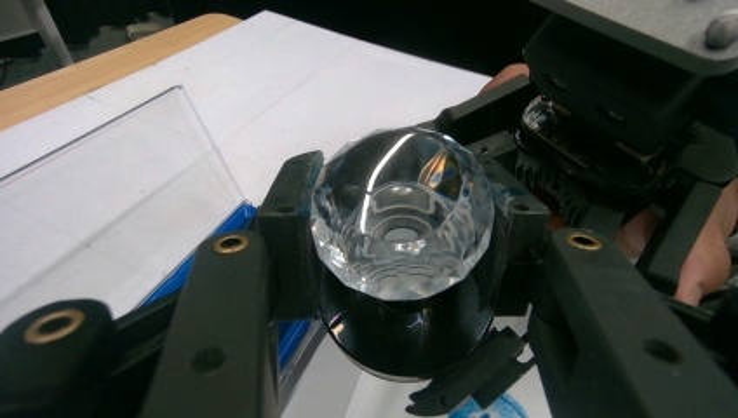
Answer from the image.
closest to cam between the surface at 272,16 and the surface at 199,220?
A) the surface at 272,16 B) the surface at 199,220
B)
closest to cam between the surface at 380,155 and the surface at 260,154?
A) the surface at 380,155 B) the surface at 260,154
A)
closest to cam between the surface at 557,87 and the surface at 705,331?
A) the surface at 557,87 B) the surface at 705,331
B)
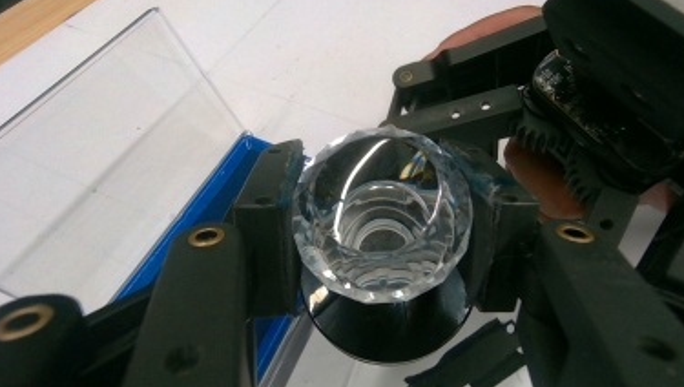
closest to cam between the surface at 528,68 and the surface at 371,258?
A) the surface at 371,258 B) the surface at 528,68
A)
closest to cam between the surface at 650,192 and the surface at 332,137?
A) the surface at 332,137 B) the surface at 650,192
B)
